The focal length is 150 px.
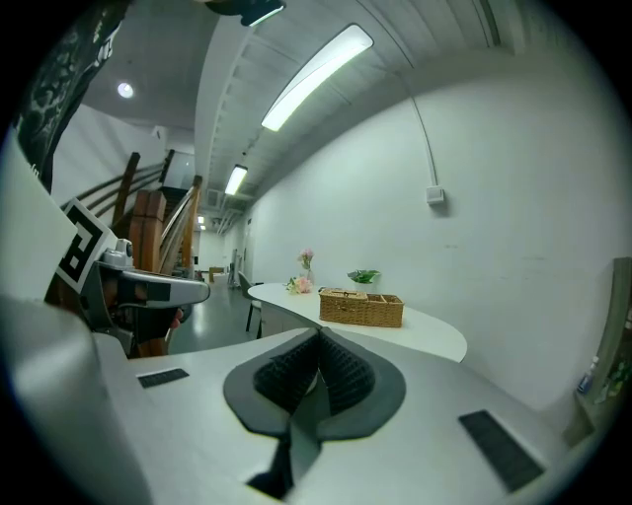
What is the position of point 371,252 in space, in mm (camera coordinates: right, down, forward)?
(347, -23, 956)

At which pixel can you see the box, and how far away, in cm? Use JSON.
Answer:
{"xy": [360, 308], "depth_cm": 51.1}

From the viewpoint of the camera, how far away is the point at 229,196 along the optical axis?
3538mm

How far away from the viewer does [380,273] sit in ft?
2.937

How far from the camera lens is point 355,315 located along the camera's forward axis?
51.5cm

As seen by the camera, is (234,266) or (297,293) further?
(234,266)

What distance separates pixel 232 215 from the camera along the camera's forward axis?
160.06 inches

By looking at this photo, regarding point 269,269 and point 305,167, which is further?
point 269,269

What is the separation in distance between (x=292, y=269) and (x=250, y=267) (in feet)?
6.115

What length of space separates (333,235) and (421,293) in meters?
0.785

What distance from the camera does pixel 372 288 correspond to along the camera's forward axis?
0.930m

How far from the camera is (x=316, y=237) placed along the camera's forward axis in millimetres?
1418

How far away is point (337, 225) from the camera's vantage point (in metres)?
1.218

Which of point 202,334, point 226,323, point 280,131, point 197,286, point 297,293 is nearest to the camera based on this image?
point 197,286

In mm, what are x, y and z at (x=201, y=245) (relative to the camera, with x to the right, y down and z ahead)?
(-3444, -308, 3755)

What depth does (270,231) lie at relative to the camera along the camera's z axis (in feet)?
7.738

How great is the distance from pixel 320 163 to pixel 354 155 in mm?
473

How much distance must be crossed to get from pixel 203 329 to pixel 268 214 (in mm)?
2040
